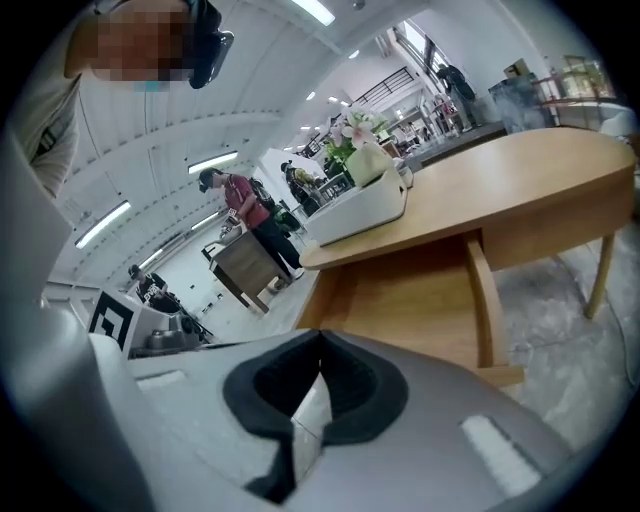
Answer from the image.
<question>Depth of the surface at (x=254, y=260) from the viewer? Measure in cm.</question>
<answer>It's about 147.6 centimetres away.</answer>
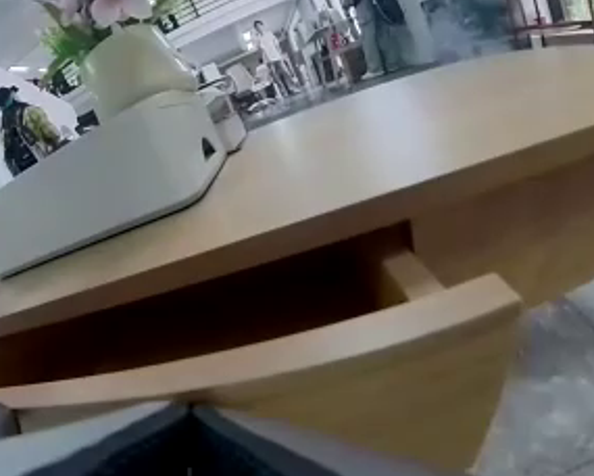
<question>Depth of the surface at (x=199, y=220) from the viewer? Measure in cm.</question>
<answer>It's about 18.7 centimetres away.</answer>
